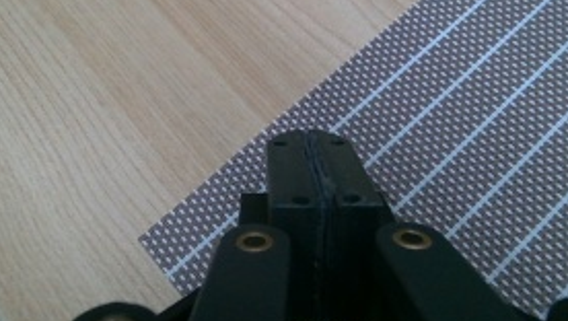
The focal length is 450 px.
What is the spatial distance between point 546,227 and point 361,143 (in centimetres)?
4.9

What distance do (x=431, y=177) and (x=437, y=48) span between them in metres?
0.039

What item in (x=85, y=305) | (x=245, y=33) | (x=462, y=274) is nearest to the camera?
(x=462, y=274)

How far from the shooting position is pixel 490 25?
0.130 meters

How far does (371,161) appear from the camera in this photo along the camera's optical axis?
119 mm

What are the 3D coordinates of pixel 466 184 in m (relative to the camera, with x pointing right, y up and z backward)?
(0.046, -0.006, -0.116)

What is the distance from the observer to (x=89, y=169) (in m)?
0.120

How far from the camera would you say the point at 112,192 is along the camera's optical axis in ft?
0.388

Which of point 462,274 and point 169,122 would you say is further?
point 169,122

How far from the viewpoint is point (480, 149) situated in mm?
119

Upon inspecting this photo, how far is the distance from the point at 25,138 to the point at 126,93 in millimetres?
31

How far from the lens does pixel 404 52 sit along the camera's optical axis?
0.128m

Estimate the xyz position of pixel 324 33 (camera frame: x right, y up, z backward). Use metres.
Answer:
(0.012, 0.037, -0.131)

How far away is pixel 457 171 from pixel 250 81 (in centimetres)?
6.1

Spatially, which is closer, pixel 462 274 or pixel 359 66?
pixel 462 274

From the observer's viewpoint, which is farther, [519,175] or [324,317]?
[519,175]

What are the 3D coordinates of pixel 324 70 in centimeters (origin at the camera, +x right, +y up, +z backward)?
(1.1, 2.6, -12.7)

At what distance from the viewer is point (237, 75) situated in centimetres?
12.8

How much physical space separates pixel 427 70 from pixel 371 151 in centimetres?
2.9

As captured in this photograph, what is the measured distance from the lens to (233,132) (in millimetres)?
122

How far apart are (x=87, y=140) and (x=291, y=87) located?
0.059m

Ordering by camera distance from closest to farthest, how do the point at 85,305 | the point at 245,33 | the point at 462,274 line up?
the point at 462,274 < the point at 85,305 < the point at 245,33

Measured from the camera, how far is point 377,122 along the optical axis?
0.400ft
